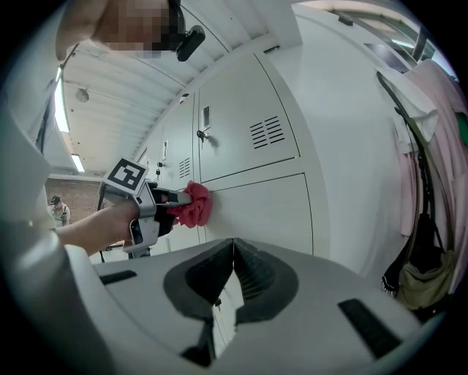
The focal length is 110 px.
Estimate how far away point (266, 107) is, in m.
0.221
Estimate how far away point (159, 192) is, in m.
0.195
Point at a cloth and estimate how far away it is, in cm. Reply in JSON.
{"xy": [191, 215], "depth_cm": 26.3}
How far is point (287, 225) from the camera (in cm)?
18.7
